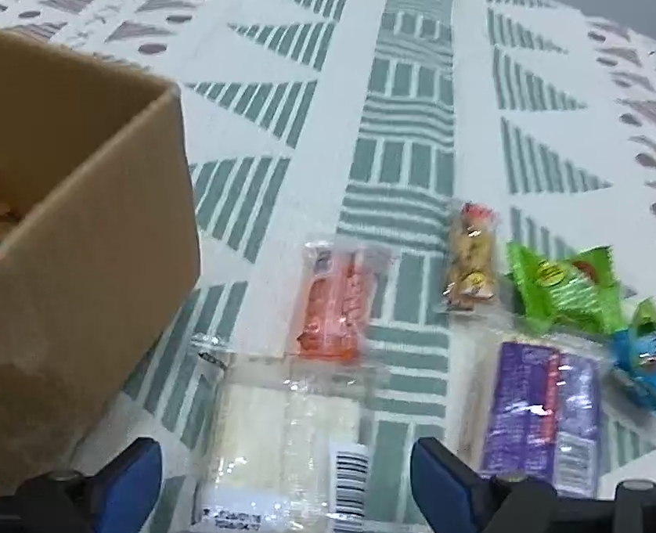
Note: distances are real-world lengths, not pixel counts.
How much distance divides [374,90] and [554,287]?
169mm

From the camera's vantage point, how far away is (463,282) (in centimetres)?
22.9

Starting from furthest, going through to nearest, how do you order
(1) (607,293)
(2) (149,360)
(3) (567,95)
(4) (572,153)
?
(3) (567,95)
(4) (572,153)
(1) (607,293)
(2) (149,360)

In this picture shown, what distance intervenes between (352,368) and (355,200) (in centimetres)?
9.8

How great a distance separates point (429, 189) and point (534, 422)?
137 millimetres

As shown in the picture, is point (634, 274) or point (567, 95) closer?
point (634, 274)

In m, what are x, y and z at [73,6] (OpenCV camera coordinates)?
(-0.183, -0.196, 0.370)

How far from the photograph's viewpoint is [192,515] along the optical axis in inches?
6.43

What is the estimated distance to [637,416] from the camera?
21.6 centimetres

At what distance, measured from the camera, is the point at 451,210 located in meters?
0.27

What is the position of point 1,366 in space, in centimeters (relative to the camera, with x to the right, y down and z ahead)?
(-6.9, 2.0, 10.8)

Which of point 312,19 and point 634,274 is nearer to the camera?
point 634,274

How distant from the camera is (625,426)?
0.21 meters

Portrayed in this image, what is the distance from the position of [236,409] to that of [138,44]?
0.859ft

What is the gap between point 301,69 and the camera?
1.110ft

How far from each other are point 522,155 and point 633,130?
0.11 m

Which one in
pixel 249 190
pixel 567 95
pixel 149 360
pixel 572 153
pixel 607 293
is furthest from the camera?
pixel 567 95

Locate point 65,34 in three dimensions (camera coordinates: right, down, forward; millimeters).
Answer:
(-174, -161, 343)

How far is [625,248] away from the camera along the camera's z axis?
27.9cm

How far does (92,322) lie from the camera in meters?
0.14

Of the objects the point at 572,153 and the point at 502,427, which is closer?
the point at 502,427

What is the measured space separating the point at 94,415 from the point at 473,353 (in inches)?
5.59

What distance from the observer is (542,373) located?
192mm
